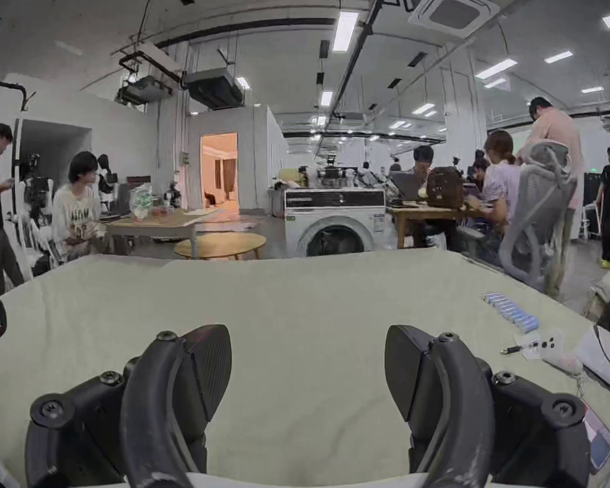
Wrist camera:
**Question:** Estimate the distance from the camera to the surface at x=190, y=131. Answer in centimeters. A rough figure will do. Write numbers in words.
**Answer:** Five hundred forty-seven centimetres.

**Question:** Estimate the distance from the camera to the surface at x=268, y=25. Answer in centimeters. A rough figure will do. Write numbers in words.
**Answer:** Two hundred fifty-six centimetres.

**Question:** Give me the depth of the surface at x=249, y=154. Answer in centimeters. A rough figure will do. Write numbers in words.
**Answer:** Five hundred seventy-eight centimetres.

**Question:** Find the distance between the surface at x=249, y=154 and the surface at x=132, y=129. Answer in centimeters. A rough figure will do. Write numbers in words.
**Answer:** Three hundred twenty-three centimetres.

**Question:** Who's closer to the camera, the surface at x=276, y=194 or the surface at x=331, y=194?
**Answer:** The surface at x=331, y=194.

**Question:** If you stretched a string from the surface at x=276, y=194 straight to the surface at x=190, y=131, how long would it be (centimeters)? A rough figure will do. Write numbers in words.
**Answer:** Three hundred thirteen centimetres.

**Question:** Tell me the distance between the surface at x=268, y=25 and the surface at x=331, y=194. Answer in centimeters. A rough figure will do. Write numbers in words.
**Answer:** Three hundred sixty-one centimetres.

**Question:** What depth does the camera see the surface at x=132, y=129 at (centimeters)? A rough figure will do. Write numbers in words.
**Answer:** Four hundred eight centimetres.

